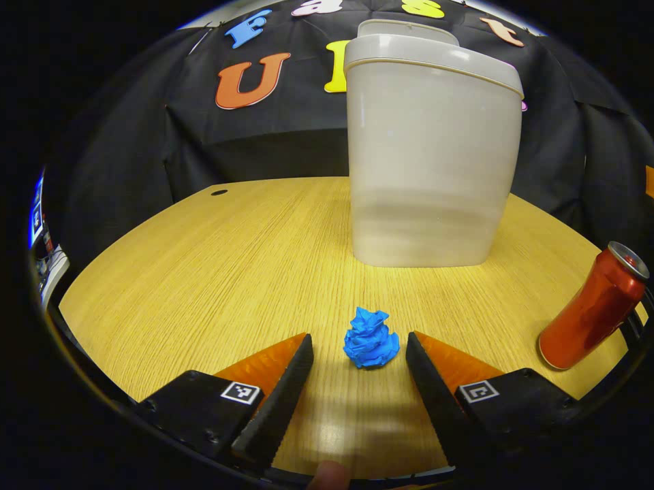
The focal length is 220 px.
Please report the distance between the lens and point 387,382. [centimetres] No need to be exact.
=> 12cm
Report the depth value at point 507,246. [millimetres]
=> 251mm
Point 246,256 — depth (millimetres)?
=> 269mm
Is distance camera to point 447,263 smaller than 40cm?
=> yes
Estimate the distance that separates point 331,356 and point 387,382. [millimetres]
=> 47mm
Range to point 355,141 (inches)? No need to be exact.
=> 7in
